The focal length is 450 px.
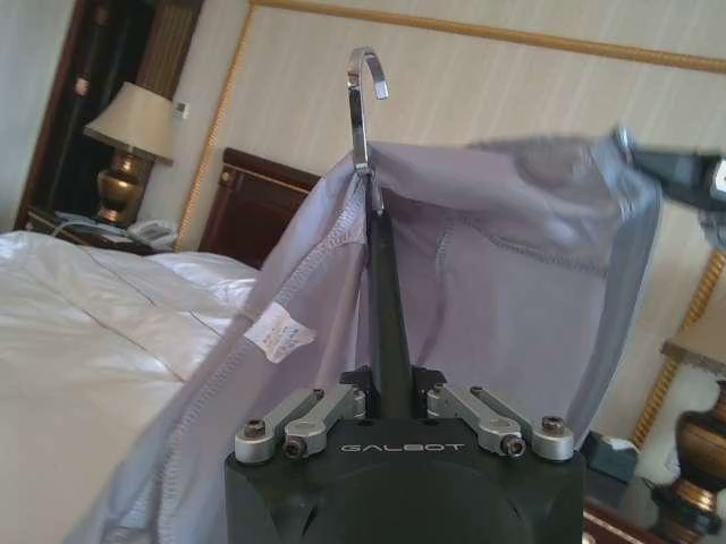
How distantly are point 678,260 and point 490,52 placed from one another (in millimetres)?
1085

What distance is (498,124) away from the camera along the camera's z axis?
5.955 feet

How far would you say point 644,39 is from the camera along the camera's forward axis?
63.74 inches

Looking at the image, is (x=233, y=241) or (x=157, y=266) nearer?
(x=157, y=266)

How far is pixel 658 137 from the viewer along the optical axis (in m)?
1.58

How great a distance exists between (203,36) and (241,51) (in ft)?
1.03

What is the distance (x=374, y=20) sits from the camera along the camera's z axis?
2.06 metres

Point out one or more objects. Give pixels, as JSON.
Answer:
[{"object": "hanger", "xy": [379, 295]}]

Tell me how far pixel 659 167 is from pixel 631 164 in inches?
0.45

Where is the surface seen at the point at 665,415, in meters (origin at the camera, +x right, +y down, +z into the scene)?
(1.023, 0.472, 1.519)

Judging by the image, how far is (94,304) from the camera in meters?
1.15

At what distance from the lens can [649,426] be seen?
5.016ft

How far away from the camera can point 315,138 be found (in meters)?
2.16

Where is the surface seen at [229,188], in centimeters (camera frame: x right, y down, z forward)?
(-69.6, -45.4, 226.9)

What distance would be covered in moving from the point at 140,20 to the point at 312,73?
1904mm

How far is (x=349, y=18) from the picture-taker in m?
2.12

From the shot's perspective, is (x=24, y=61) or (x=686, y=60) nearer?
(x=686, y=60)
